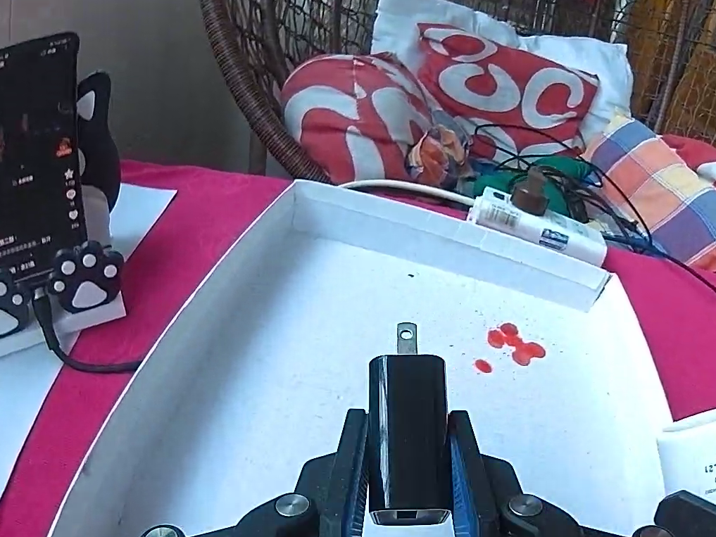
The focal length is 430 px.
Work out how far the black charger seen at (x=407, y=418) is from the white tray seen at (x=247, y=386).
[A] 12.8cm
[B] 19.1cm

A

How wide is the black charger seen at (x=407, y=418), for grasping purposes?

1.9cm

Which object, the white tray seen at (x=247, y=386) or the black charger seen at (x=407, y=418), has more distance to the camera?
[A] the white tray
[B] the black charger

A

